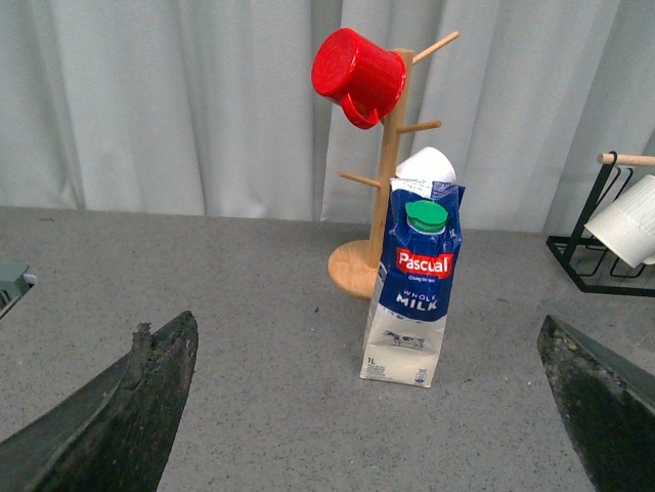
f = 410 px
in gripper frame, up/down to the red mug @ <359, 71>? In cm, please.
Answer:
2.4 centimeters up
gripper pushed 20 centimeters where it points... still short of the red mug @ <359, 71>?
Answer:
Yep
